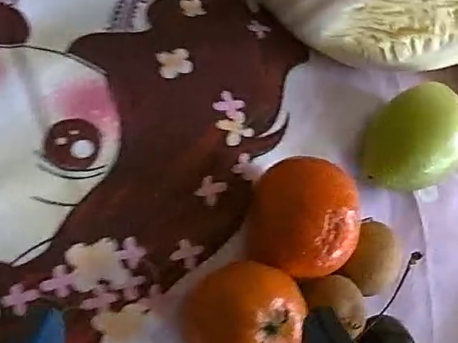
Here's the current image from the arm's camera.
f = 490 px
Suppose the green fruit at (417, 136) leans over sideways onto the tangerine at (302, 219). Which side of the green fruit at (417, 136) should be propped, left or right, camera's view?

Left.

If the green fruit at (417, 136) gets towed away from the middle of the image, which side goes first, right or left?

Right.

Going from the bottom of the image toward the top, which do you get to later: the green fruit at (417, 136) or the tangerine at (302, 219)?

The green fruit.

